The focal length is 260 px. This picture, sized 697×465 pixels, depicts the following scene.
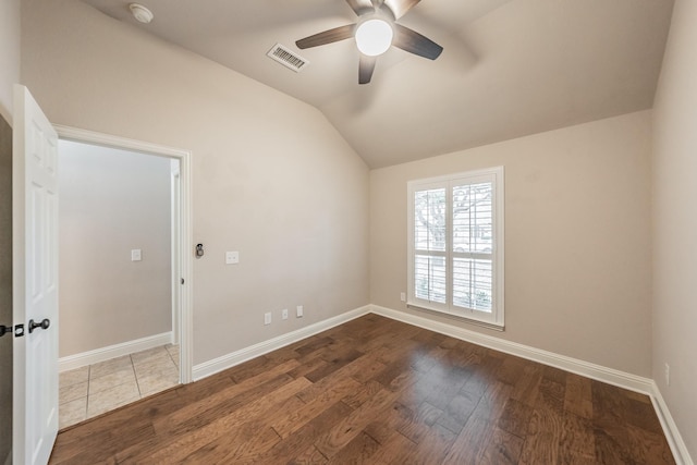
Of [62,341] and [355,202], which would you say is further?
[355,202]

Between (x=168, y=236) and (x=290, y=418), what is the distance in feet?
8.39

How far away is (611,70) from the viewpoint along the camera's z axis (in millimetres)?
2025

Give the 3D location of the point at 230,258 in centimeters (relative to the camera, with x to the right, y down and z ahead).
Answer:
(-120, 27, 266)

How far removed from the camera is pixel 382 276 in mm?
4160

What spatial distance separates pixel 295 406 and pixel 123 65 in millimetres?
2992

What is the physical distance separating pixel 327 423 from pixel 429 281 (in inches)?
87.8

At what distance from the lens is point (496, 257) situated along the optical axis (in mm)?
2986

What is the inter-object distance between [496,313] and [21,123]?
3.93m

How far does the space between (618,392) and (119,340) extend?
190 inches

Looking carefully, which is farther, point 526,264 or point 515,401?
point 526,264

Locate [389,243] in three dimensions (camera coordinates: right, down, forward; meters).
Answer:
(0.63, 0.17, 4.07)

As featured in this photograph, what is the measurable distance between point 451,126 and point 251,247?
8.61ft

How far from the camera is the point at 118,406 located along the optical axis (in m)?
2.04

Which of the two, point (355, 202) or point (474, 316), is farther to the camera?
point (355, 202)

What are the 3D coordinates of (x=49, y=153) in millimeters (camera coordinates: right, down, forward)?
(-1828, -486, 1601)

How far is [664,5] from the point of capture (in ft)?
5.32

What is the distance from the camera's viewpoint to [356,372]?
8.27 ft

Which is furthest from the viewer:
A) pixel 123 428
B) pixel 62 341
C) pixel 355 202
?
pixel 355 202

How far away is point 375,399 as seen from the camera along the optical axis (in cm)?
214

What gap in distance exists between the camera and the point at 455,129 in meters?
3.00

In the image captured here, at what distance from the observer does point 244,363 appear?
2703 mm

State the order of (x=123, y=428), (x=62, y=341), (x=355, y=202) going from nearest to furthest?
1. (x=123, y=428)
2. (x=62, y=341)
3. (x=355, y=202)
